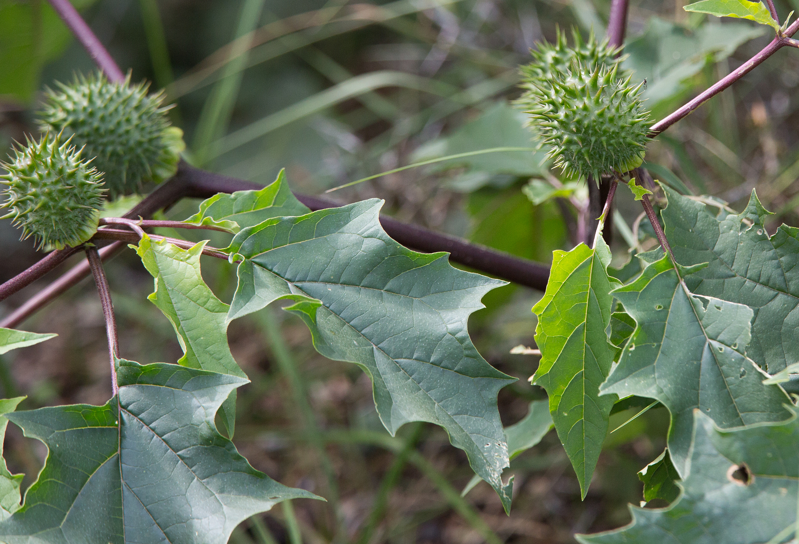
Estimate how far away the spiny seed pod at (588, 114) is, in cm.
107.6
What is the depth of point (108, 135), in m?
1.135
